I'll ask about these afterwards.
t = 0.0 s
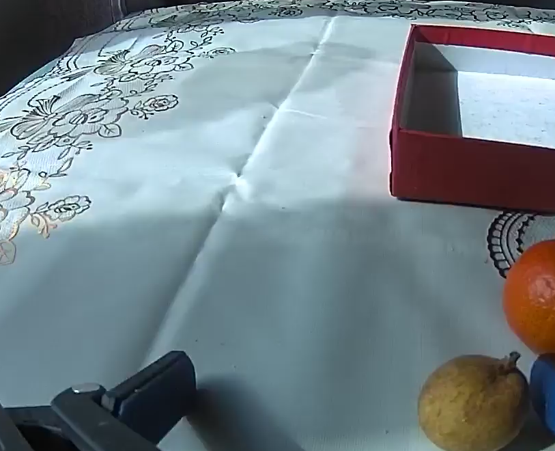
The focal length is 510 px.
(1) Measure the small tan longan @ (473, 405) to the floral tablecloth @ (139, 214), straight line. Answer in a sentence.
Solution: From the small tan longan @ (473, 405) to the floral tablecloth @ (139, 214) it is 0.175 m.
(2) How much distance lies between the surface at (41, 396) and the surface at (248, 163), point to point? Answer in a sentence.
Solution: A straight line from the surface at (41, 396) to the surface at (248, 163) would be 0.154 m long.
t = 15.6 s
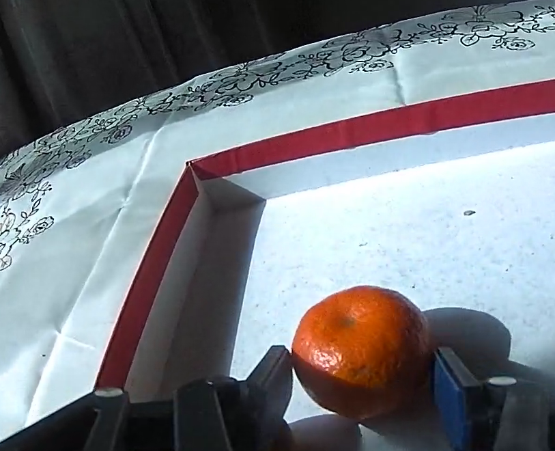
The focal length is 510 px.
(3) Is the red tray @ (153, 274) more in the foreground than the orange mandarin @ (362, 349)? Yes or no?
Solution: No
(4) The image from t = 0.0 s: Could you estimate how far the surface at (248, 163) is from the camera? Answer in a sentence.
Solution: Relative to the camera, the surface at (248, 163) sits at a depth of 0.262 m.
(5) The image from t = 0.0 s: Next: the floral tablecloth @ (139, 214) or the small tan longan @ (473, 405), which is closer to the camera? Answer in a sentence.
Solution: In the depth comparison of the floral tablecloth @ (139, 214) and the small tan longan @ (473, 405), the closer one is the small tan longan.
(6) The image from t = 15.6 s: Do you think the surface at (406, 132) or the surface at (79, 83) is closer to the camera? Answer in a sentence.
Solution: Of the surface at (406, 132) and the surface at (79, 83), the camera is closer to the surface at (406, 132).
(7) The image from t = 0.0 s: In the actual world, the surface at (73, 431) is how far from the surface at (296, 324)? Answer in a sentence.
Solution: Measured point to point, the surface at (73, 431) and the surface at (296, 324) are 0.099 m apart.
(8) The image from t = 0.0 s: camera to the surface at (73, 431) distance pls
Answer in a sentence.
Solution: The range from the camera to the surface at (73, 431) is 0.084 m.
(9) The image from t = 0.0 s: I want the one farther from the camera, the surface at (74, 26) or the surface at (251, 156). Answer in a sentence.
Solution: Looking at the surface at (74, 26) and the surface at (251, 156), the one further back is the surface at (74, 26).
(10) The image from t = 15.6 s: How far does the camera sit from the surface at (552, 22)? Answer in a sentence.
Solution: The estimated depth of the surface at (552, 22) from the camera is 0.382 m.
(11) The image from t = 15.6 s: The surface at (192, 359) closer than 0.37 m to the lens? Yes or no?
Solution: Yes
